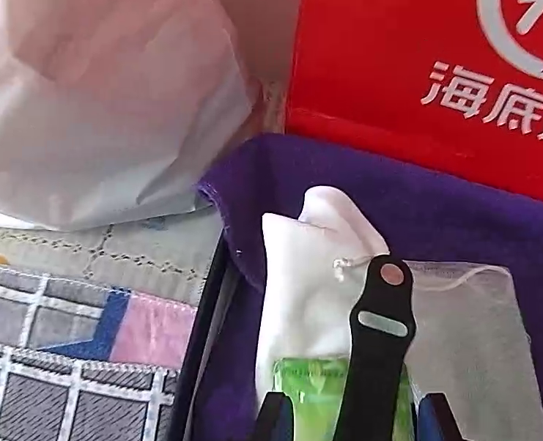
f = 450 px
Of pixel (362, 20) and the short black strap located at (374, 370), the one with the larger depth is pixel (362, 20).
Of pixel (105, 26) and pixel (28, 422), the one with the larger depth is pixel (28, 422).
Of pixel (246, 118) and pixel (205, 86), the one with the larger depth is pixel (246, 118).
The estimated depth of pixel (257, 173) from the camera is 23 centimetres.
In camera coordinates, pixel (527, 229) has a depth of 24 centimetres.
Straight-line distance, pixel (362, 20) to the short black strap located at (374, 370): 15 centimetres.
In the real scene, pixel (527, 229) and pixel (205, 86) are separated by 20 centimetres, point to point.
